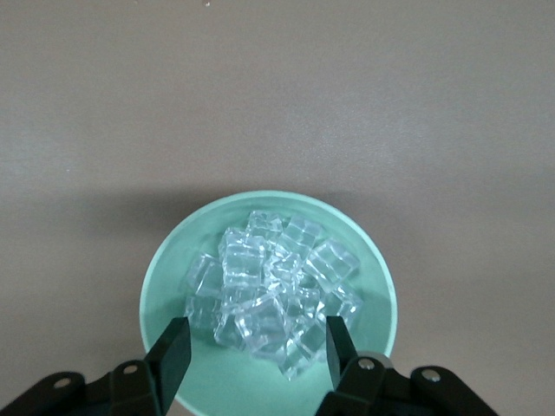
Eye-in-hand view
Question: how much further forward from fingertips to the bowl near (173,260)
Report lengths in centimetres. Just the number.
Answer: 3.0

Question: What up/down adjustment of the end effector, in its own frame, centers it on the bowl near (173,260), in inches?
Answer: up by 1.1

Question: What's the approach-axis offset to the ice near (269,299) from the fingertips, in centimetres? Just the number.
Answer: 4.0

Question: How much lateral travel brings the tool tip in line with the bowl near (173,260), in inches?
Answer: left by 1.9

